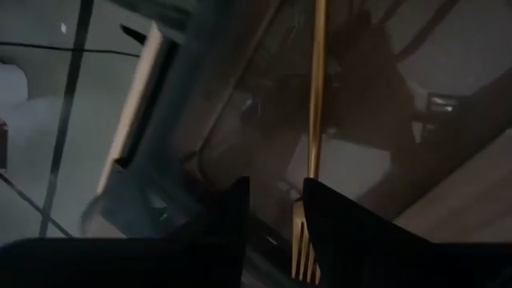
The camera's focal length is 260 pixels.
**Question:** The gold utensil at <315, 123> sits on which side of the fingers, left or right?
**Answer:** Right.

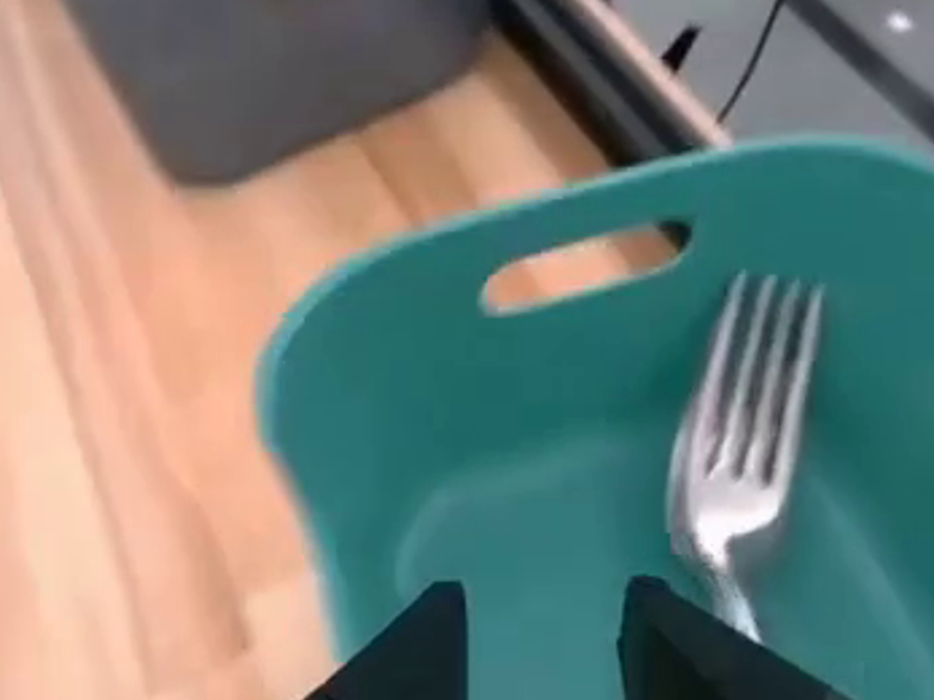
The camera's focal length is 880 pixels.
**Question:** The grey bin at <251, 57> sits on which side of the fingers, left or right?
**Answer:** Left.

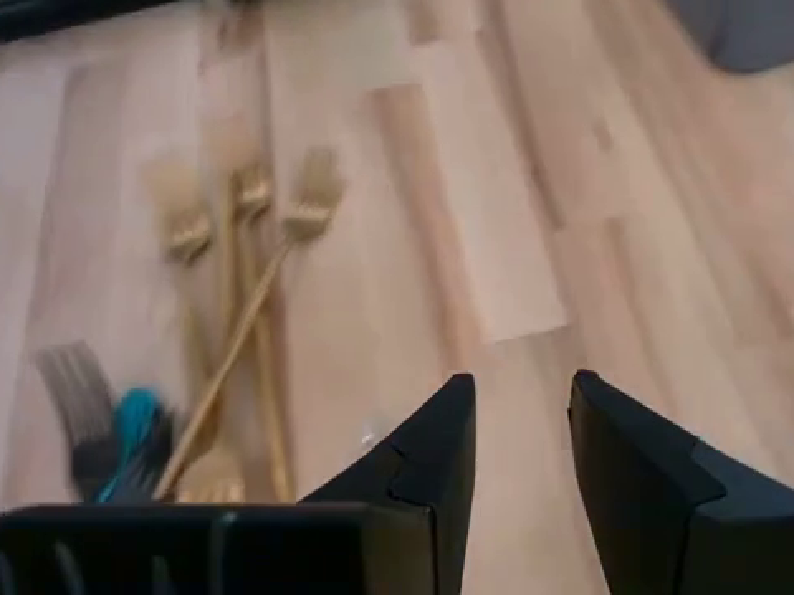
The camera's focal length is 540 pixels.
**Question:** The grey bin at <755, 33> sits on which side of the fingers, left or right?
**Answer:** Right.

